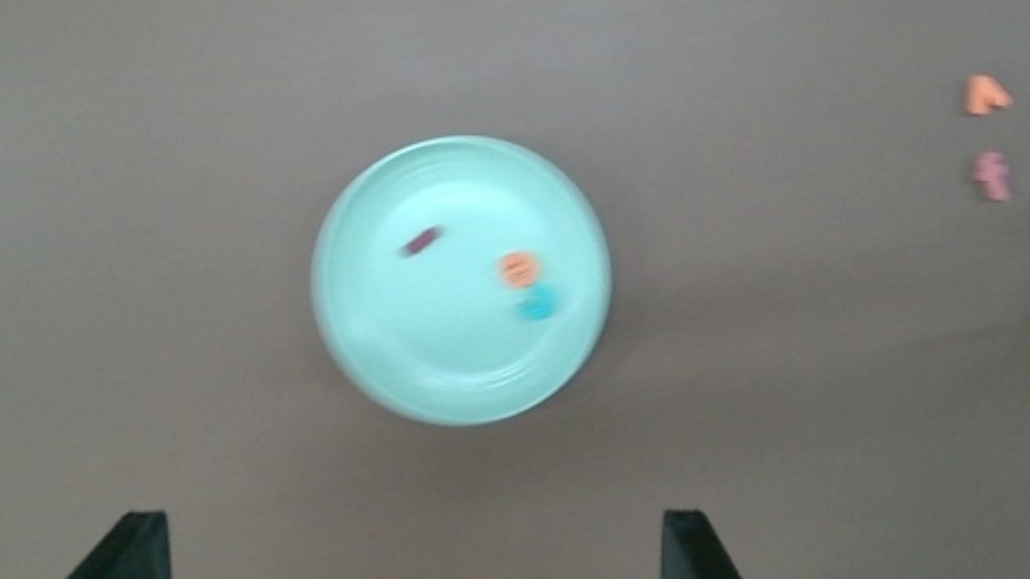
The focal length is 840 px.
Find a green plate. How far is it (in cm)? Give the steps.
Position in the image: (448, 343)
Edges: (312, 279), (609, 279)
Apparent size = 609 - 312 = 297 px
Physical size ≈ 20.2 cm
Depth = focal length × physical size / apparent size = 840 × 20.2 / 297 = 57.1 cm
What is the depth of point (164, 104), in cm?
59.8
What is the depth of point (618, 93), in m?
0.57
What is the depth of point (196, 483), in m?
0.62
